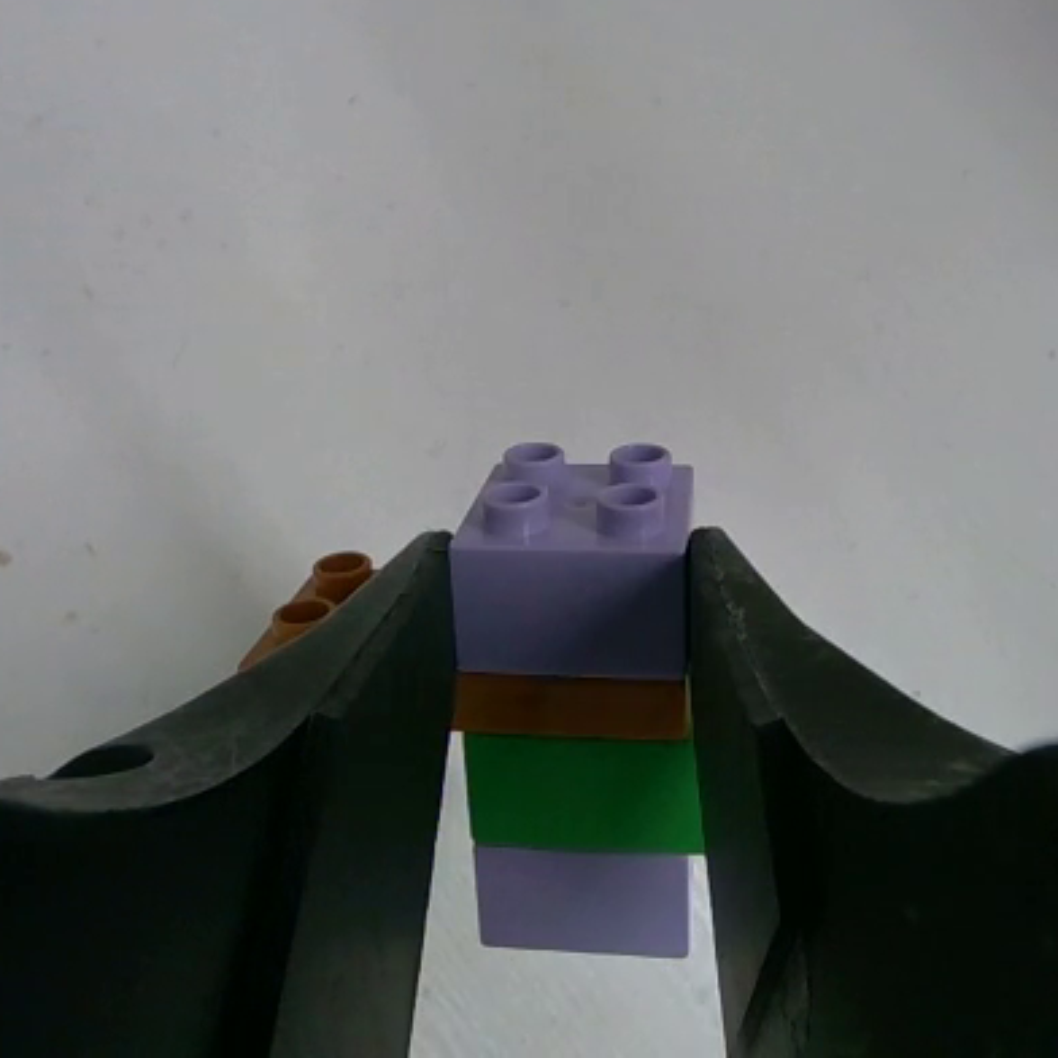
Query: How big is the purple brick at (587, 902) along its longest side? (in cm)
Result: 3.1 cm.
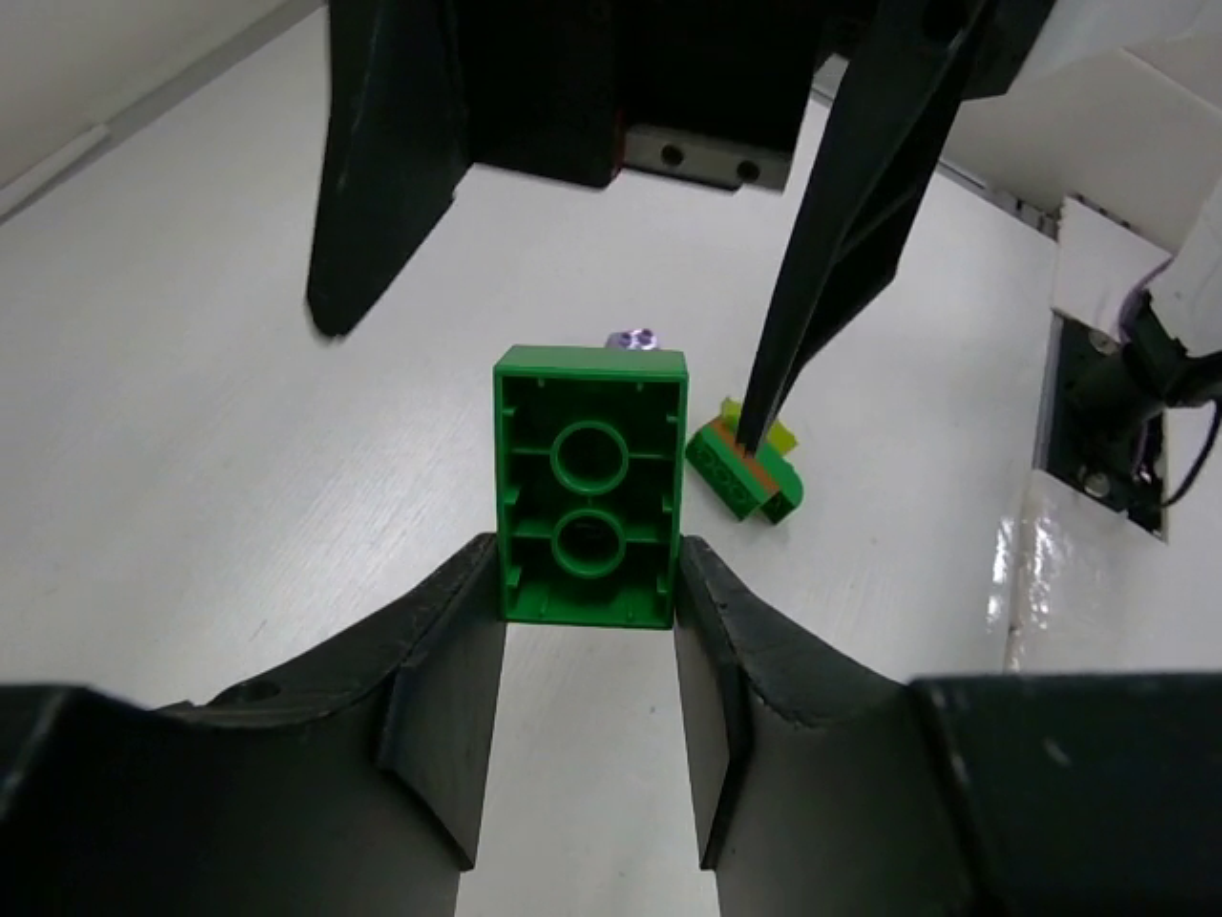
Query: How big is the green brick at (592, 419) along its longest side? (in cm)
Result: 5.1 cm.
